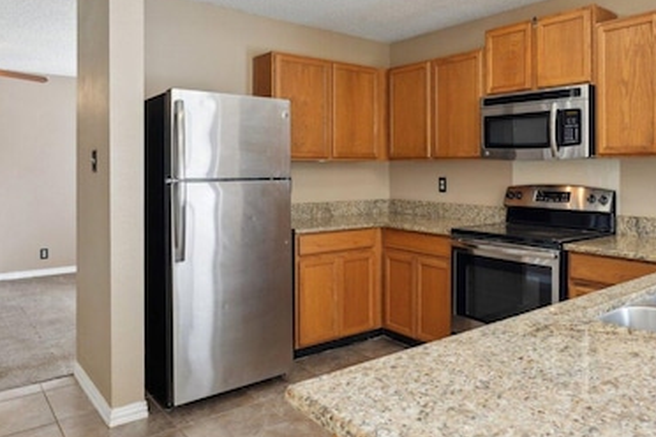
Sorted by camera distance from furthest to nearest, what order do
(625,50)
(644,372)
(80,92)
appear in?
1. (80,92)
2. (625,50)
3. (644,372)

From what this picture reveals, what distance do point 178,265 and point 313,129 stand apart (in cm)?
147

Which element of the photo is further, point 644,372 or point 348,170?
point 348,170

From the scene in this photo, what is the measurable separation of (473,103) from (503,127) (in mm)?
344

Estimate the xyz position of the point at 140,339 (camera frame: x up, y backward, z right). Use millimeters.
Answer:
(-609, -2915, -949)

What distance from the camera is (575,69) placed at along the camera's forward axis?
290 cm

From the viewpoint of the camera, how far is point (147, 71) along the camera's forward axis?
3453mm

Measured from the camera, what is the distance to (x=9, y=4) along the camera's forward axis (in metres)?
3.76

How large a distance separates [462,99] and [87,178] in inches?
95.0

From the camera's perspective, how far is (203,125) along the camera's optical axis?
2906 millimetres

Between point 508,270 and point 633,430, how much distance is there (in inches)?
90.1

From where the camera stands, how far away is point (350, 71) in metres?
4.02

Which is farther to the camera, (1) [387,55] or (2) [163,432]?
(1) [387,55]

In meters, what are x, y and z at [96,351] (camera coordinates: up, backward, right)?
(-0.71, -3.10, -1.24)

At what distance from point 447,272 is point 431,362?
243 cm

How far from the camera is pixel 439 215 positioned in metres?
4.25

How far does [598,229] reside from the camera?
10.3 feet

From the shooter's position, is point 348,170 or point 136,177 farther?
point 348,170

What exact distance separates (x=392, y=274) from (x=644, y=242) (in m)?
1.67

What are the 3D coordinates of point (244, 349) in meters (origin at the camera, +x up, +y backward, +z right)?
(-0.74, -3.18, -0.46)

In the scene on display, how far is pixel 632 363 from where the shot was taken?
1035 millimetres

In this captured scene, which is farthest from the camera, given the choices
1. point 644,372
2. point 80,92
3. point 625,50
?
point 80,92

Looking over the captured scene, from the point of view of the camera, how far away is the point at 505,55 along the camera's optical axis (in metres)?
3.28
